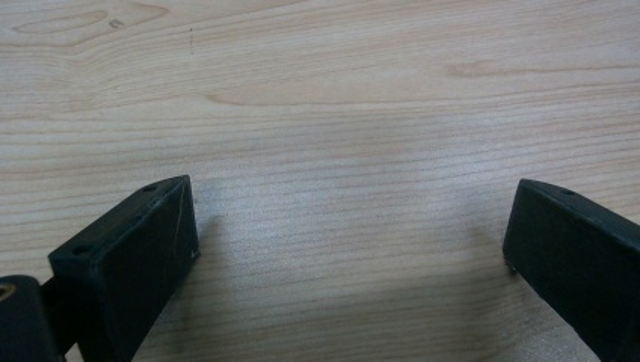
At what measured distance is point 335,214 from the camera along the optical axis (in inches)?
3.99

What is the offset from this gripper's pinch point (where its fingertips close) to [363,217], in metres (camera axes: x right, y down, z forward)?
(0.004, 0.004, -0.013)

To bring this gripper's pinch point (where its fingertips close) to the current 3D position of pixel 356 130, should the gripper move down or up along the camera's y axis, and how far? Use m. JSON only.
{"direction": "up", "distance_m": 0.025}

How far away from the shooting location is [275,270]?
94mm

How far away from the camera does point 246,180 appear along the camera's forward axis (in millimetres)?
106

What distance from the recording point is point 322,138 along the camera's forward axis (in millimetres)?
113

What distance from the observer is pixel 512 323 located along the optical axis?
88mm

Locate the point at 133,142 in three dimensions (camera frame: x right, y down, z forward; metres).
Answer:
(-0.065, -0.013, 0.113)

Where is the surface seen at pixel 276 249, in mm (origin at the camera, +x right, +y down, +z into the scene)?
(-13, 20, 97)

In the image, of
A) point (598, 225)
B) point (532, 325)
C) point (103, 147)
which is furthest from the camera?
point (103, 147)

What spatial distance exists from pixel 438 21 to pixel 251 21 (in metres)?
0.08

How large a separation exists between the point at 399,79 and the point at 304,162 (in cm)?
5.0

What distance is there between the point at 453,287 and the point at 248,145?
0.255 ft

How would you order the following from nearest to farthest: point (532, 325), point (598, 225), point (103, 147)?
point (598, 225) < point (532, 325) < point (103, 147)

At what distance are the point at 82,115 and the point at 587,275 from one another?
15.4 cm

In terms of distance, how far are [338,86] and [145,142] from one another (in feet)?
0.23

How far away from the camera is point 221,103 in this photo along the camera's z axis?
12.0 cm

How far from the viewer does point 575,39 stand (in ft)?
0.43

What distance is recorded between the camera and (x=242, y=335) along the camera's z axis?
0.09 meters

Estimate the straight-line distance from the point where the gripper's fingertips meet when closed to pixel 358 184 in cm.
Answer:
1.0

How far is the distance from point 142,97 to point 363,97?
8.2 cm

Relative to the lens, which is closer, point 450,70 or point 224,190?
point 224,190

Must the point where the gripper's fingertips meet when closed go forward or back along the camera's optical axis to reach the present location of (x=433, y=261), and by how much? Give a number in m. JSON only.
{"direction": "back", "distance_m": 0.018}

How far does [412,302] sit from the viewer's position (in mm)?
91

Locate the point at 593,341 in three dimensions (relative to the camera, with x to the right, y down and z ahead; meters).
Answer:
(0.053, 0.031, 0.063)

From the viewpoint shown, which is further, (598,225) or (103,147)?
(103,147)
